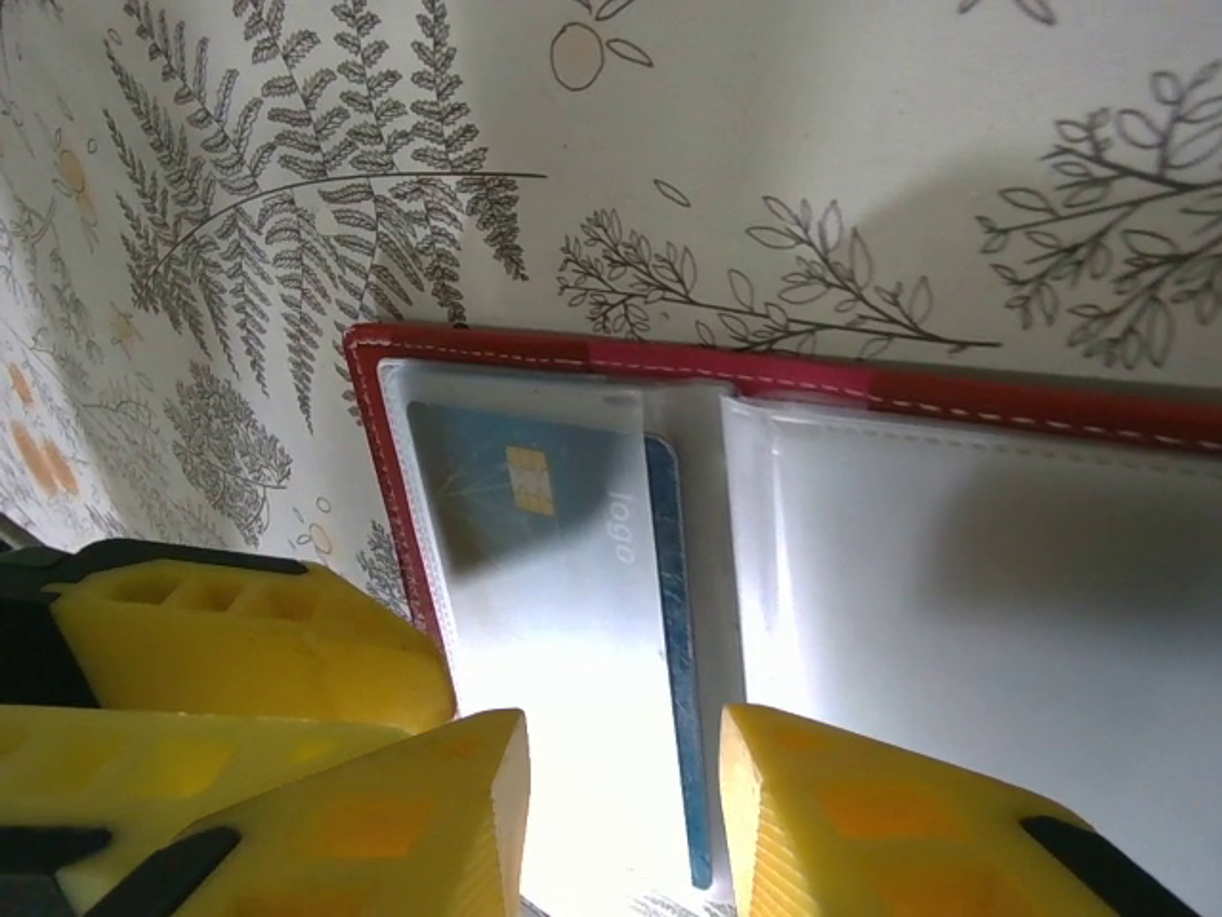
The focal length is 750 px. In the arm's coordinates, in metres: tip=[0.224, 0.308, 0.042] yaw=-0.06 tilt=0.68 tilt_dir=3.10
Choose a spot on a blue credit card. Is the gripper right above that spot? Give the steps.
Blue credit card: at (659, 457)
Going straight down, the gripper lands at: (728, 639)
Offset right in the picture ≈ -0.011 m
Offset up in the picture ≈ 0.027 m
Picture right, in the arm's axes = (cos(yaw), sin(yaw)) = (cos(-0.06), sin(-0.06)) = (0.998, -0.060)
Picture up, in the arm's axes = (-sin(yaw), cos(yaw)) = (0.060, 0.998)
Move = offset right × picture right + offset up × picture up = -0.011 × (0.998, -0.060) + 0.027 × (0.060, 0.998) = (-0.009, 0.028) m
New position = tip + move = (0.224, 0.308) + (-0.009, 0.028) = (0.215, 0.336) m
Distance to move = √((-0.009)² + 0.028²) = 0.029 m
Lined up (within 0.02 m)? 0.029 ≥ 0.02, so no
